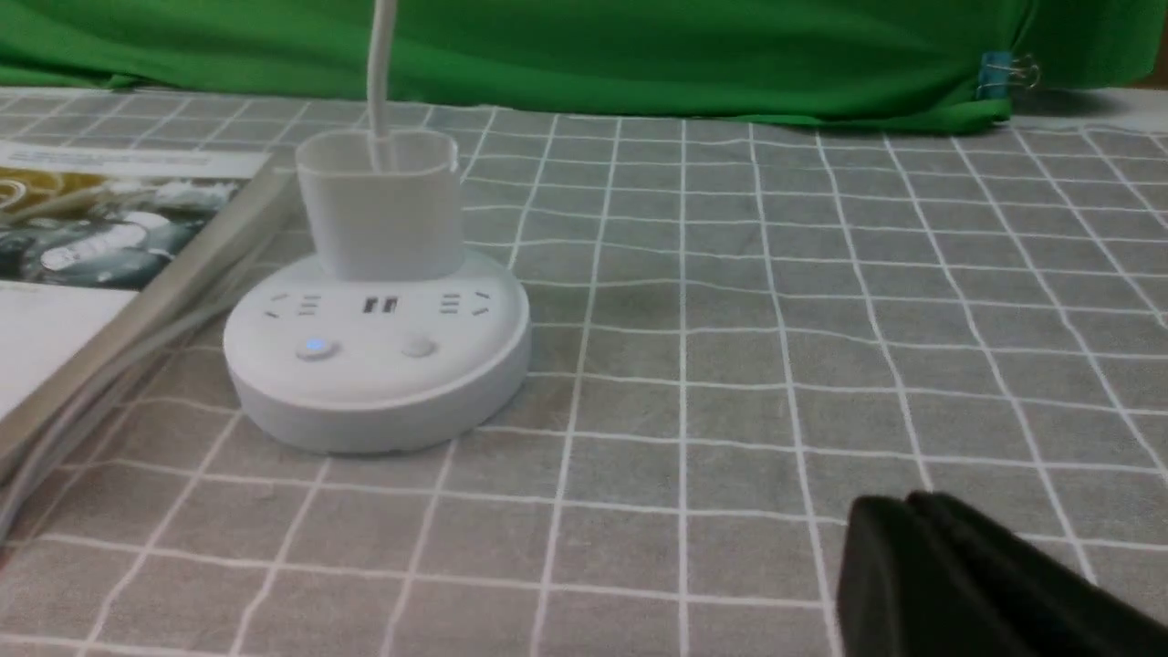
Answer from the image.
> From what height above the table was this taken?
245 millimetres.
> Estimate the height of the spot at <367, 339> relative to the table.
30 millimetres.
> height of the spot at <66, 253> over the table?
34 millimetres.
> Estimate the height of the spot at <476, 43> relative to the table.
42 millimetres.
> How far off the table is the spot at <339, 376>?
29 millimetres.
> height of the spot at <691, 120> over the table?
0 millimetres.
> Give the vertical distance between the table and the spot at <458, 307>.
29 millimetres.
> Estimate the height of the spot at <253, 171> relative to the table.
39 millimetres.
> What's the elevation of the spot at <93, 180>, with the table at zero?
35 millimetres.
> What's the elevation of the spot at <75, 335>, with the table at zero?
35 millimetres.
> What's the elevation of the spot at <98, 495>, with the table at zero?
0 millimetres.
